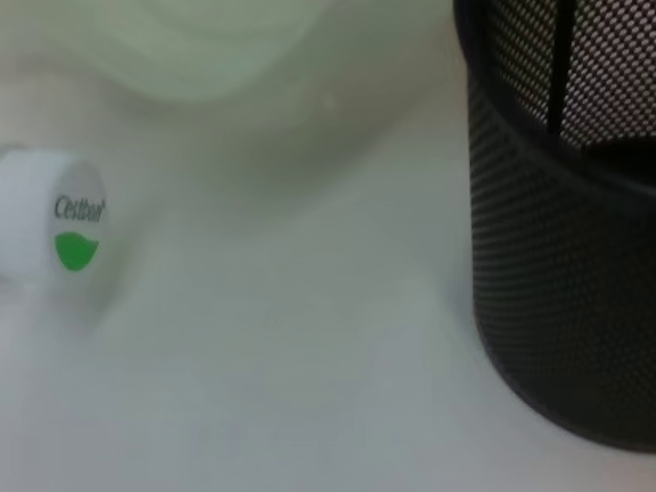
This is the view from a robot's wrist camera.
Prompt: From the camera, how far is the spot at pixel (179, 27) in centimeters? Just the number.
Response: 29.4

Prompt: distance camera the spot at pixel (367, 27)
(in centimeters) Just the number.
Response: 26.3

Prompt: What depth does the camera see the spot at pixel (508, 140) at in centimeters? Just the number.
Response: 15.0

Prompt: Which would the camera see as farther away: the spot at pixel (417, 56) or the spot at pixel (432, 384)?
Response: spot at pixel (417, 56)

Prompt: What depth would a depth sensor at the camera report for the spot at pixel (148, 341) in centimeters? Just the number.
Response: 25.0

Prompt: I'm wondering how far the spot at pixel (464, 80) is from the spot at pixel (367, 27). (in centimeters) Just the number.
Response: 3.3

